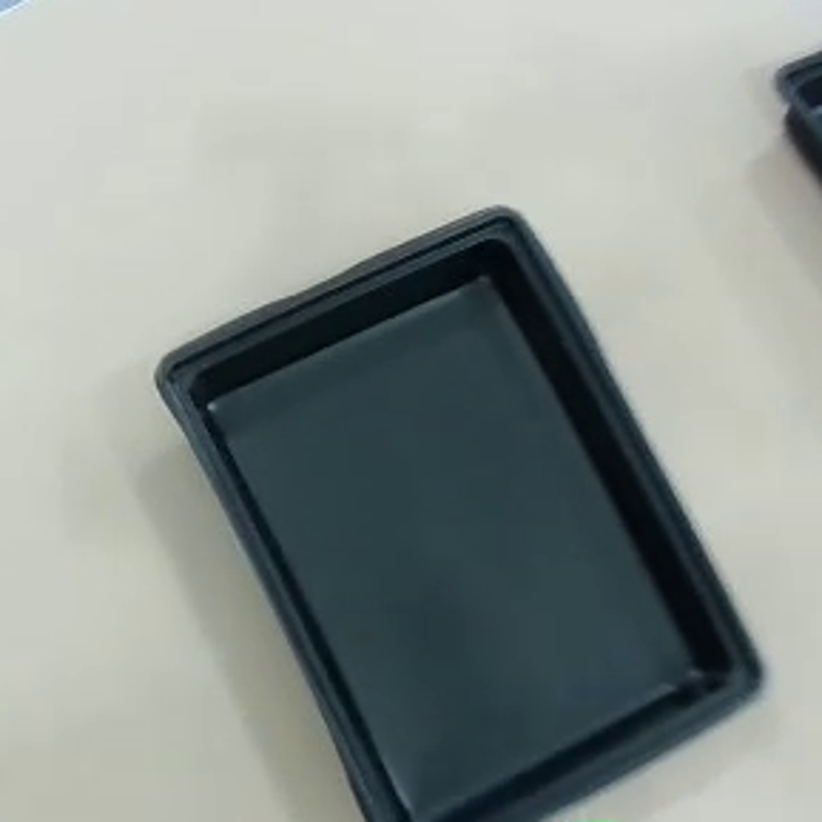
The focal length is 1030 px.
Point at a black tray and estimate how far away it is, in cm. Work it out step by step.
Location: (513, 624)
Edges: (332, 283), (587, 792)
Span in pixels = √((587 - 332)² + (792 - 283)²) = 569 px
True span ≈ 18.7 cm
Distance from the camera = focal length × true span / span in pixels = 1030 × 18.7 / 569 = 33.9 cm
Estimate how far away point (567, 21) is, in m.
0.38
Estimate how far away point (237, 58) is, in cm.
38.1
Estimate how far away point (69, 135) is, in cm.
37.8
